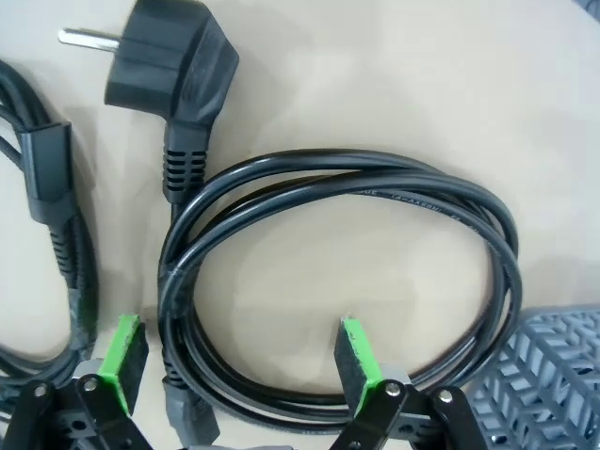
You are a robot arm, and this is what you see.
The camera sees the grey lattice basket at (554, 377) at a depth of 0.117 m.
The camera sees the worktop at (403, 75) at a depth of 0.113 m.
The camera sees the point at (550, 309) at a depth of 0.160 m.
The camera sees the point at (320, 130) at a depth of 0.117 m.
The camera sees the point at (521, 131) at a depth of 0.123 m.
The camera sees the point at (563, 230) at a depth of 0.144 m.
